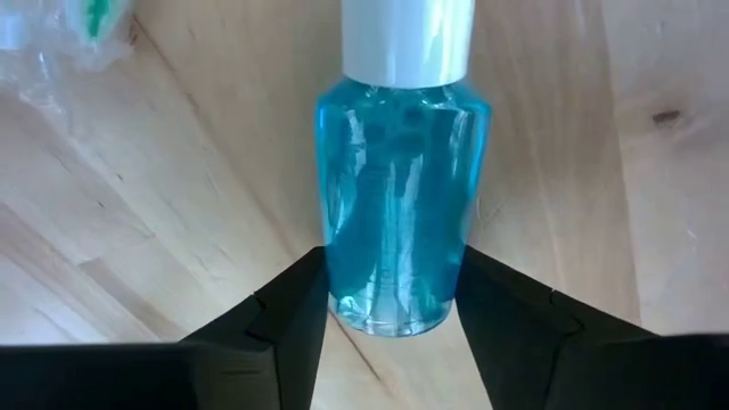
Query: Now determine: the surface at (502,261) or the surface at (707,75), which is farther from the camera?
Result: surface at (502,261)
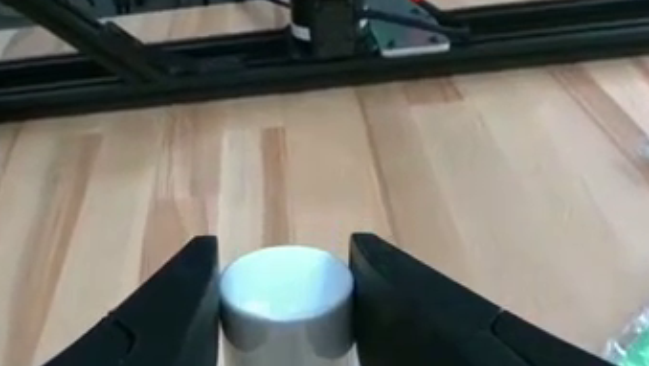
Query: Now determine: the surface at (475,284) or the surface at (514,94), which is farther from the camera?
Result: surface at (514,94)
